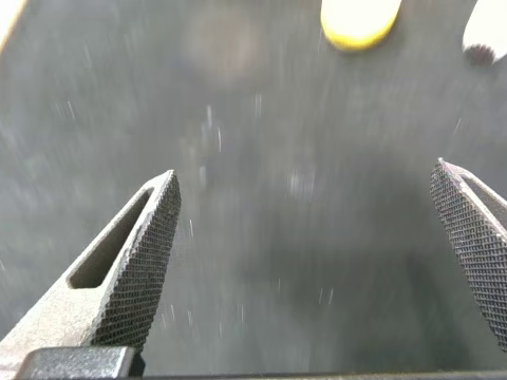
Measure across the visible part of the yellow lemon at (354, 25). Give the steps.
True size ≈ 6.0 cm
Edges: (322, 25), (391, 25)
Size in pixels = 391 - 322 = 69 px
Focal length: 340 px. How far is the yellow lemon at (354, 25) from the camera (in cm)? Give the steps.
Distance = focal length * true size / size in pixels = 340 * 6.0 / 69 = 29.6 cm
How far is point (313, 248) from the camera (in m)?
0.228
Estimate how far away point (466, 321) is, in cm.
20.3
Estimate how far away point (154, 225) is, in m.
0.099
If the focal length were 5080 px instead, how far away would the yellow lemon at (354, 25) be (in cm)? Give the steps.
Distance = focal length * true size / size in pixels = 5080 * 6.0 / 69 = 441.7 cm
